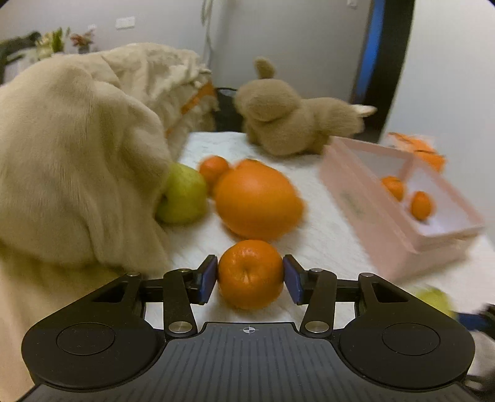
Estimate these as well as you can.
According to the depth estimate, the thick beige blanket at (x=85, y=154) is 110 mm from the camera.
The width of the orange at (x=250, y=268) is 39 mm.
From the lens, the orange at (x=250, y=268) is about 128 mm away.
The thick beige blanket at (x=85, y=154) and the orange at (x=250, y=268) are 118 mm apart.
